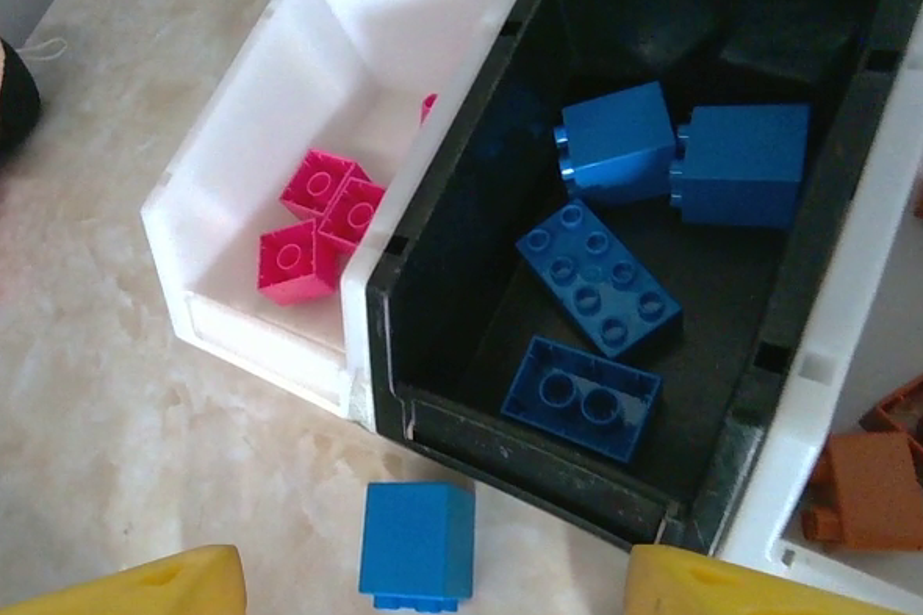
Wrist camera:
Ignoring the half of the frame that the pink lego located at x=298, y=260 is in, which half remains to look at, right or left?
right
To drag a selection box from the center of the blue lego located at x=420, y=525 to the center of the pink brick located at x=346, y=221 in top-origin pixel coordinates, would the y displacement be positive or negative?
negative
